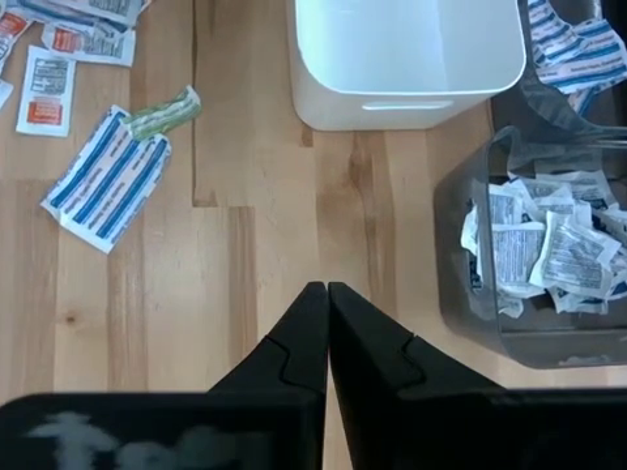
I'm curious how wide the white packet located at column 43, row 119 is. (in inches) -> ~1.3 inches
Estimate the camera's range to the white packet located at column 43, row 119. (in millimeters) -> ~290 millimeters
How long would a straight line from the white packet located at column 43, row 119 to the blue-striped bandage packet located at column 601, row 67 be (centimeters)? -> ~41.7 centimeters
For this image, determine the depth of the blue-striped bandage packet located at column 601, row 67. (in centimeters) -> ~32.7 centimeters
